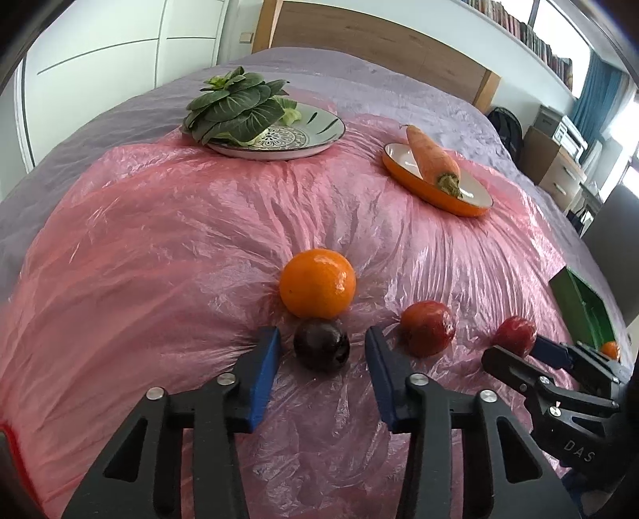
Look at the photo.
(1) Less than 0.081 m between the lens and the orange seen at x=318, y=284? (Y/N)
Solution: N
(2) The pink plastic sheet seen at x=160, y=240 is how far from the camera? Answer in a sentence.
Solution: The depth of the pink plastic sheet seen at x=160, y=240 is 0.118 m.
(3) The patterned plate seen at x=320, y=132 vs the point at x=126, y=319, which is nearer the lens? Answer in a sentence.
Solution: Of the patterned plate seen at x=320, y=132 and the point at x=126, y=319, the camera is closer to the point at x=126, y=319.
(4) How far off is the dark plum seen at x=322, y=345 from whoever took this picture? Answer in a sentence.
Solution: The dark plum seen at x=322, y=345 has a depth from the camera of 0.103 m.
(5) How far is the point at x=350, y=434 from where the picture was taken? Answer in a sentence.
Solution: In camera coordinates, the point at x=350, y=434 has a depth of 0.088 m.
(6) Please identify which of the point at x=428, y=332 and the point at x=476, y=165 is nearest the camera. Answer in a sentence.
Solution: Of the point at x=428, y=332 and the point at x=476, y=165, the camera is closer to the point at x=428, y=332.
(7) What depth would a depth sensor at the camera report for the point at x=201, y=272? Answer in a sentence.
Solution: Looking through the camera, the point at x=201, y=272 is about 0.117 m away.
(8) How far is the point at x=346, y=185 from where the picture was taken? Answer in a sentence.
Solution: The point at x=346, y=185 lies at roughly 0.211 m from the camera.
